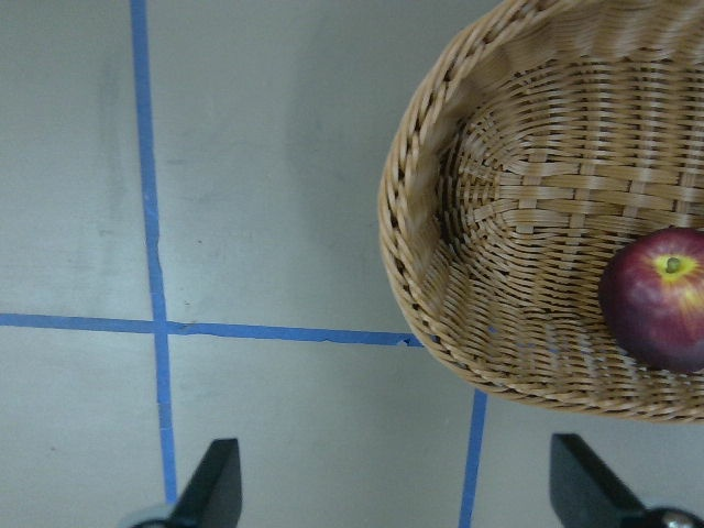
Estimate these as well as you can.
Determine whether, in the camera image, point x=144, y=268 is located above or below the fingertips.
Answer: In the camera image, point x=144, y=268 is above the fingertips.
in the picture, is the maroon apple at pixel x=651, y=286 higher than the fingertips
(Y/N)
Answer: Y.
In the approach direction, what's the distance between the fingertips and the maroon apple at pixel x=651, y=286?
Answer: Something like 13.0 cm.
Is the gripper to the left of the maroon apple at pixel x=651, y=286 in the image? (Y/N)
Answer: Y
